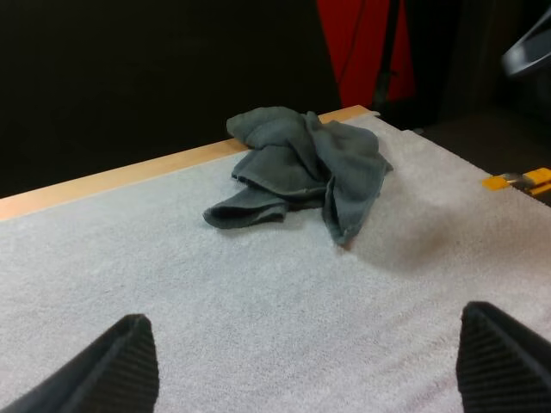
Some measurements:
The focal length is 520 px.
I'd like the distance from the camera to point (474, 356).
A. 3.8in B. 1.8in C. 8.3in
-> A.
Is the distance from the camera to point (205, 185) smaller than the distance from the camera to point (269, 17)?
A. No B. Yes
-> B.
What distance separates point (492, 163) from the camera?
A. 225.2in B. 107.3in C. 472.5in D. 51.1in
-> D.
